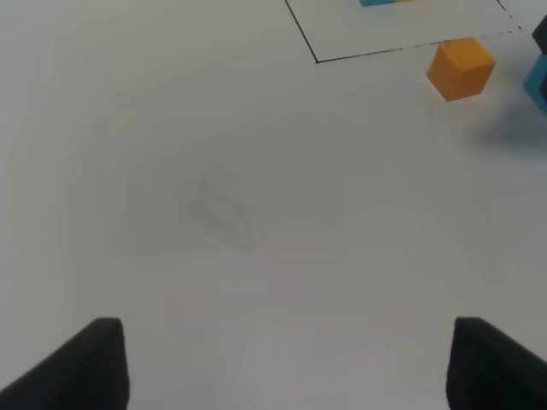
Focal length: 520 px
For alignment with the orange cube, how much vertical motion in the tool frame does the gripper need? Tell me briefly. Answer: Go 0.6 centimetres up.
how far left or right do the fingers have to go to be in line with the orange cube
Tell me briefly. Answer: Just about 16.4 centimetres right.
